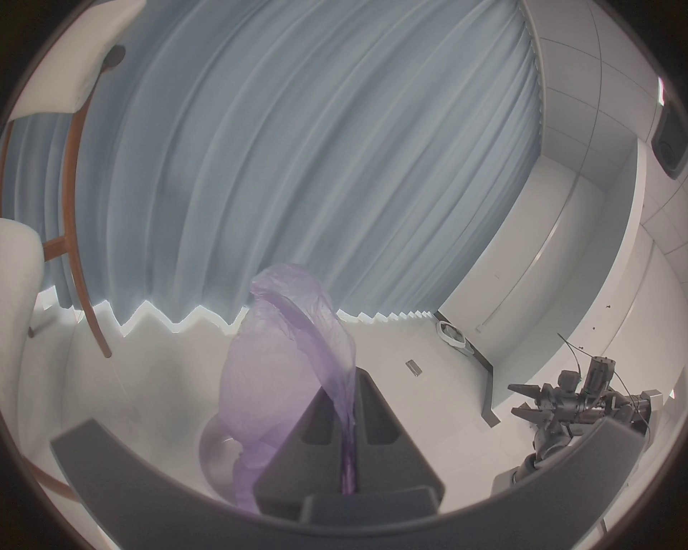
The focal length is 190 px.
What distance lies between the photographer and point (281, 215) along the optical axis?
563 mm

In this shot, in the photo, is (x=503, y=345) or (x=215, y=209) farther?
(x=503, y=345)

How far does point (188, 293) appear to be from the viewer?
504mm

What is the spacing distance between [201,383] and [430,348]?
1.570 metres

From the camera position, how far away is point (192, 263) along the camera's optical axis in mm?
460

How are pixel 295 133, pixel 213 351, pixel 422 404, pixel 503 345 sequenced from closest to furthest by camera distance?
pixel 295 133 → pixel 213 351 → pixel 422 404 → pixel 503 345

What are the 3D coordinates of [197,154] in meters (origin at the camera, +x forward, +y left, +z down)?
(0.289, 0.315, -0.261)

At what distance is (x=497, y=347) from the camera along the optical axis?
174.5cm

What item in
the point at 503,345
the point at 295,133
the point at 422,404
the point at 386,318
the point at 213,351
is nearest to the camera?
the point at 295,133

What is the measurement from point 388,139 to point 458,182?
1.855 ft

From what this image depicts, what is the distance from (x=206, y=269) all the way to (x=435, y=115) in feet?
3.299

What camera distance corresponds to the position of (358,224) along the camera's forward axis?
2.279ft

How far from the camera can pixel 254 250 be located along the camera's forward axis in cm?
51.6

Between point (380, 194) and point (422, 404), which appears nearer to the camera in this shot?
point (380, 194)

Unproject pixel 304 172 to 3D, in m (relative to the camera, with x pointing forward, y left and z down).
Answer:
(0.510, 0.120, -0.312)

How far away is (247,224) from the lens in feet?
1.580

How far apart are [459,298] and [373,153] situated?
2.082m

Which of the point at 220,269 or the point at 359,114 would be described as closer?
the point at 359,114

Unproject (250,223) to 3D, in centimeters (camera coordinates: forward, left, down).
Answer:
(48.2, 26.5, -14.7)

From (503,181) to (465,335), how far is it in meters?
1.765

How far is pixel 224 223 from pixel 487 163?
1.458 meters

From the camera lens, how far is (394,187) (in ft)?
2.101

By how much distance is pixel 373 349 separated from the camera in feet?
3.418
